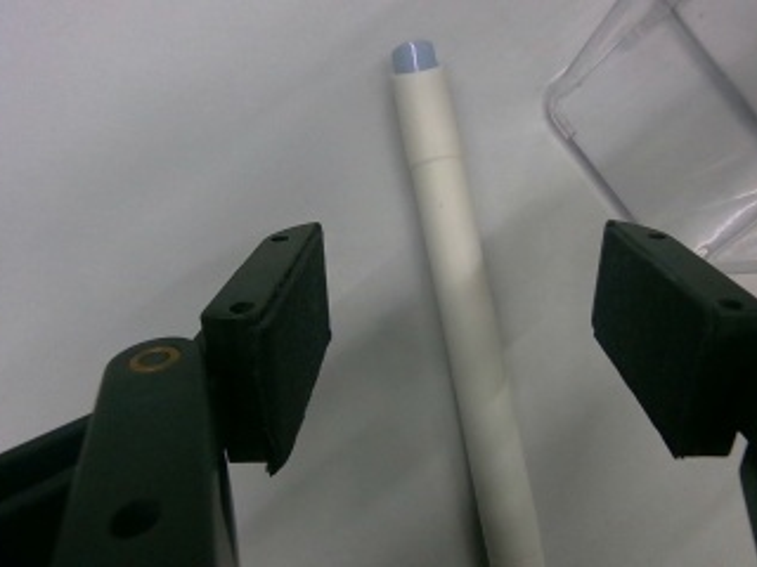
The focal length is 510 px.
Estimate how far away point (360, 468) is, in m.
0.122
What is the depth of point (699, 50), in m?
0.133
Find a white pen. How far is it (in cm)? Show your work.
Location: (464, 308)
Edges: (440, 311), (491, 301)
Size in pixels = sqrt((491 - 440)^2 + (311 - 301)^2) = 52 px
Physical size ≈ 1.2 cm
Depth = focal length * physical size / size in pixels = 510 * 1.2 / 52 = 11.8 cm
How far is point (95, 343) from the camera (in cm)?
12.0
